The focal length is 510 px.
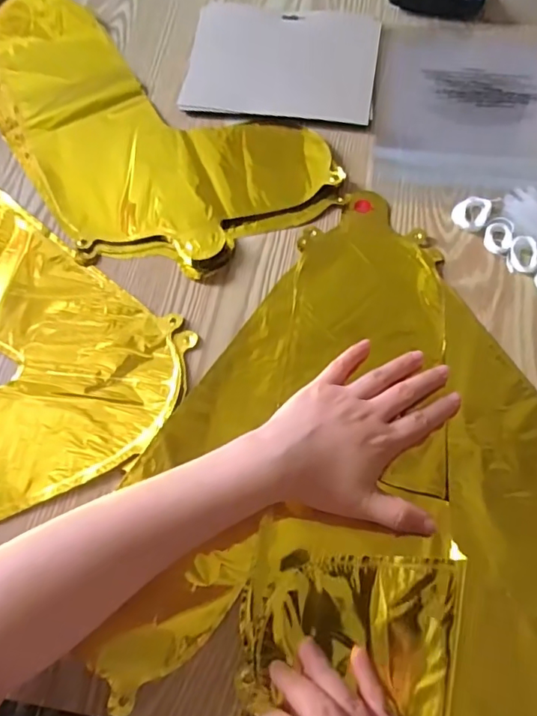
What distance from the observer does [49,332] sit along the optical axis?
1.365ft

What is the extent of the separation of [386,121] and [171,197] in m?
0.231

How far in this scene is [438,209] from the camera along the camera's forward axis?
0.468m

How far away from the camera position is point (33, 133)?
52.4 centimetres

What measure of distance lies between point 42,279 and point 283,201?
224mm

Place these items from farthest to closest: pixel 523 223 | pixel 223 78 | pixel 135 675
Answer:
pixel 223 78, pixel 523 223, pixel 135 675

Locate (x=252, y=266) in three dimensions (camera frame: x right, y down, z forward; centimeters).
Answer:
(-1.3, -8.0, 44.6)

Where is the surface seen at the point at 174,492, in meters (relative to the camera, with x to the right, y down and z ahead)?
(-0.054, 0.077, 0.296)

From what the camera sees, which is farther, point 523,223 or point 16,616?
point 523,223

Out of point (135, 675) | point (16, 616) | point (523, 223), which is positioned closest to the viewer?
point (16, 616)

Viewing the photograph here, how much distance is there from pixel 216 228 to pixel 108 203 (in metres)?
0.109

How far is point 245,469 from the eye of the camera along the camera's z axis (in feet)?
1.026

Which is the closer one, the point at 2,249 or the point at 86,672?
the point at 86,672

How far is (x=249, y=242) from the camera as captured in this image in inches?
18.00

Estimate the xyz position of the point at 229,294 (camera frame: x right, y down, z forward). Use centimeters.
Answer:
(-3.3, -5.4, 43.7)

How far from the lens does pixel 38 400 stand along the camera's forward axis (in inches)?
15.39

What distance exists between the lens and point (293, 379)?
0.396m

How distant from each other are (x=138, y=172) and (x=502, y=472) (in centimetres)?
41.2

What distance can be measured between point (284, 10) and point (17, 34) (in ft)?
1.006

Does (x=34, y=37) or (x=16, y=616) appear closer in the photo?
(x=16, y=616)

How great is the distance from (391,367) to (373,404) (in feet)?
0.118

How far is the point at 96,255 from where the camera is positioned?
1.505 feet

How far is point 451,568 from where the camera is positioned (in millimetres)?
325
